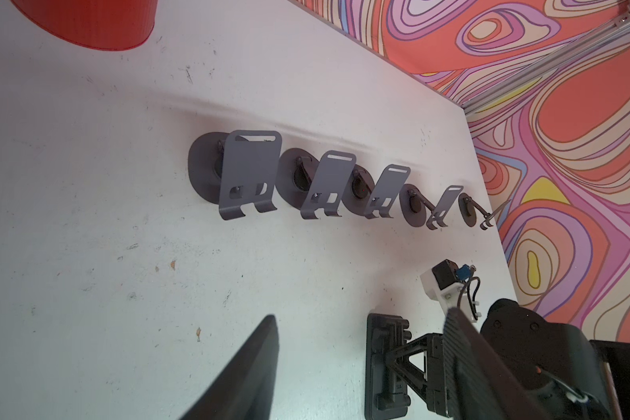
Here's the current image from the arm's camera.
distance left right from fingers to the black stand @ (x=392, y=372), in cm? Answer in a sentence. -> Measured left/right from the fingertips, the black stand @ (x=392, y=372) sits 5.2 cm right.
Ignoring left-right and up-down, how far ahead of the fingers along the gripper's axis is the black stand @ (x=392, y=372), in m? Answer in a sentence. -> The along-axis distance from the fingertips to the black stand @ (x=392, y=372) works out to 0.143 m.
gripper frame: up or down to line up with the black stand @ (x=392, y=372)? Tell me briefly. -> The gripper should go down.
